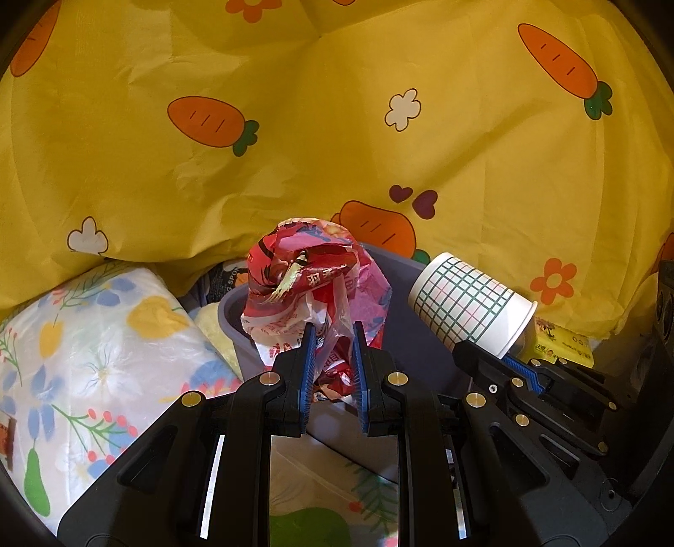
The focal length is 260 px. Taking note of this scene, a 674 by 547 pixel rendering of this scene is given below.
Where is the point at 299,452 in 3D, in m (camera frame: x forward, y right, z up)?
(0.167, -0.028, -0.148)

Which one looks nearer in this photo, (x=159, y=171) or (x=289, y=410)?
(x=289, y=410)

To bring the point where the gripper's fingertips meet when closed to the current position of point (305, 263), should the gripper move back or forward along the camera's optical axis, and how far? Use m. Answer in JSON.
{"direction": "back", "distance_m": 0.026}

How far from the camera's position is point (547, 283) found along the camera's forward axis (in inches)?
11.85

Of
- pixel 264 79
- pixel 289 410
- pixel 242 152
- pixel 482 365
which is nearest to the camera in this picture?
pixel 289 410

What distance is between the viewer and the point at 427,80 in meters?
0.28

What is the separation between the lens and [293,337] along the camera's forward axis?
4.52 inches

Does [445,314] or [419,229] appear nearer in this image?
[445,314]

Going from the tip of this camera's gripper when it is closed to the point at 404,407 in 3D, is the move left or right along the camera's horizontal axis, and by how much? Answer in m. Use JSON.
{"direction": "right", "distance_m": 0.021}

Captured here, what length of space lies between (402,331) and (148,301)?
0.33 meters

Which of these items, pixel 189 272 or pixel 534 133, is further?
pixel 189 272

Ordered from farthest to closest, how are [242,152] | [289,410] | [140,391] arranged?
[242,152]
[140,391]
[289,410]

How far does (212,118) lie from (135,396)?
0.39 m

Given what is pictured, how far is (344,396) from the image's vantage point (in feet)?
0.38

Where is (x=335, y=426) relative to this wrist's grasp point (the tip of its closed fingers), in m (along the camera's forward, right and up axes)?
(0.020, 0.001, -0.073)

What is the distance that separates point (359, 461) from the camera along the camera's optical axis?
0.527 feet

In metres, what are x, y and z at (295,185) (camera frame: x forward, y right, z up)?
(0.471, -0.074, 0.159)

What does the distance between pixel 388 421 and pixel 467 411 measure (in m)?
0.02

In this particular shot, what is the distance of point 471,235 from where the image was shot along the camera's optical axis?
36.0 centimetres

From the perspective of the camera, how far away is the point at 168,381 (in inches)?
7.53

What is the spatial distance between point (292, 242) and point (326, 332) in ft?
0.14

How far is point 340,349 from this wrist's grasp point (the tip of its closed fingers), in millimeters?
13

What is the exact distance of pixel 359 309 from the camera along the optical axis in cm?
13.0

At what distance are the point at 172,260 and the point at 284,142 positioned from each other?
0.29m

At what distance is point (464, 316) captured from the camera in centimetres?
13.8

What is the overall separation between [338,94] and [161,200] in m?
0.33

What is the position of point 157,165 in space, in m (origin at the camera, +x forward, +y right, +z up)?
(0.296, -0.264, 0.155)
